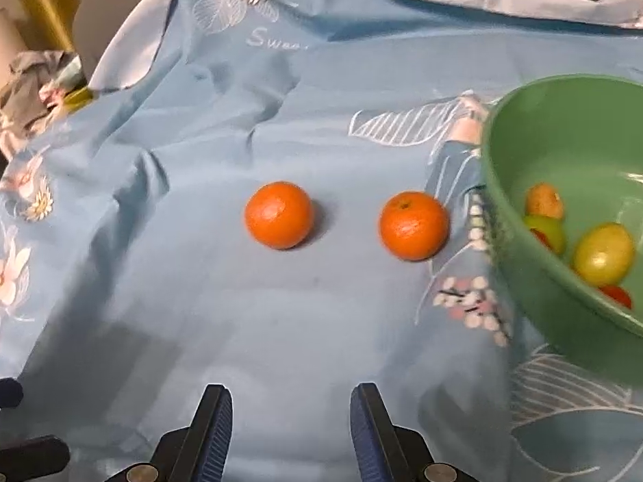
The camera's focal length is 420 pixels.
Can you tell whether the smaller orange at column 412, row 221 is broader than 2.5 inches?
no
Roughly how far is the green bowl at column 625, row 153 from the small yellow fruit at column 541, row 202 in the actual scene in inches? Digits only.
3.6
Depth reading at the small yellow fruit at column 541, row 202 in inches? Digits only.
8.9
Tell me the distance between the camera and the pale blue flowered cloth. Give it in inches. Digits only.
12.3
